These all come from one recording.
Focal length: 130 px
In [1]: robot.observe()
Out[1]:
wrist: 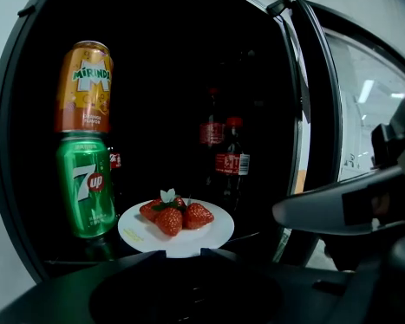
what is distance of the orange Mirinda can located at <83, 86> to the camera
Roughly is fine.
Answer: approx. 9 cm
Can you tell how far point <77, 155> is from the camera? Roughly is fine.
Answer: approx. 9 cm
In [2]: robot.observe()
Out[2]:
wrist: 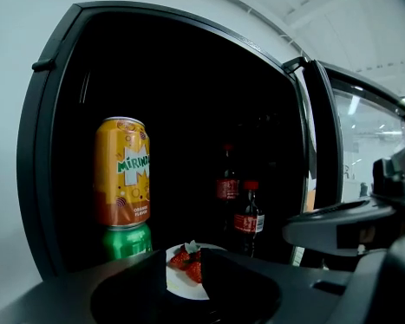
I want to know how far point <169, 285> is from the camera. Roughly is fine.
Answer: approx. 13 cm
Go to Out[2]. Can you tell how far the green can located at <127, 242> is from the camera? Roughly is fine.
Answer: approx. 10 cm
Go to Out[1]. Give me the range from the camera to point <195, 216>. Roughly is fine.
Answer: approx. 13 cm
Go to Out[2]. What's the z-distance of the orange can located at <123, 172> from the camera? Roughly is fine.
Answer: approx. 11 cm
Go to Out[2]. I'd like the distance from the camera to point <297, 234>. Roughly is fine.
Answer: approx. 10 cm
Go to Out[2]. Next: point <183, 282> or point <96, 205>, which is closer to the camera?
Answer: point <96, 205>
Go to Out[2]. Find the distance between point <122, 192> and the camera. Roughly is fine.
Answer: approx. 10 cm
